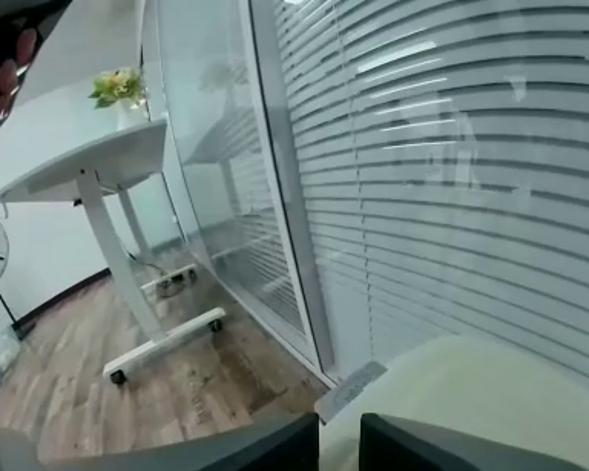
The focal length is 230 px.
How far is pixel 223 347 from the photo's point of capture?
2.645 ft

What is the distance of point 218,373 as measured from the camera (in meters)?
0.679

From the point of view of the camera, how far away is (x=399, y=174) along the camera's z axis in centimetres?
24.8

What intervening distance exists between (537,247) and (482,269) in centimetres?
6.1

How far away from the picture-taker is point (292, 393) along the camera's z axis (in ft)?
1.814

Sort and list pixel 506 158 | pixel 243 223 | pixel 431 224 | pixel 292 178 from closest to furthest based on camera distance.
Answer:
pixel 506 158, pixel 431 224, pixel 292 178, pixel 243 223

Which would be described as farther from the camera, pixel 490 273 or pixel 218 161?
pixel 218 161

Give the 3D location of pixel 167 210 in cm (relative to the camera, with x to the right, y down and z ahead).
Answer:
(-136.0, -29.9, 251.1)

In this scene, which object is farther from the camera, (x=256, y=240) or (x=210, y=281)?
(x=210, y=281)

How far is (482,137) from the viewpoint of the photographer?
15.9 centimetres

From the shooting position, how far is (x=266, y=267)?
664 mm

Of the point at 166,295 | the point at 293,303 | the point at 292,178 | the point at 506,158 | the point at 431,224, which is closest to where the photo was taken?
the point at 506,158

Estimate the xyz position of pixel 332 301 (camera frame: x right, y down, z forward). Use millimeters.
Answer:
(77, 138, 472)

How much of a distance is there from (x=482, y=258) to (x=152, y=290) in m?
1.834

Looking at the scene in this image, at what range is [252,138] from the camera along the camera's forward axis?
1.595 feet

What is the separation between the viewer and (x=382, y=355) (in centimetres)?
37.6

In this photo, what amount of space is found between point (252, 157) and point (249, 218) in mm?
181

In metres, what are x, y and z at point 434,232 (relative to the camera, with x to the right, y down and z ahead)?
(0.151, -0.009, 0.226)

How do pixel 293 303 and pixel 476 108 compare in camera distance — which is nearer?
pixel 476 108

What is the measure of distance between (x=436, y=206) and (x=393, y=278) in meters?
0.126

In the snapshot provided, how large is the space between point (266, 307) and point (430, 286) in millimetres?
662

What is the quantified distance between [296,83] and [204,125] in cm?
47.8

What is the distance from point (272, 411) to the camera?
50.9cm
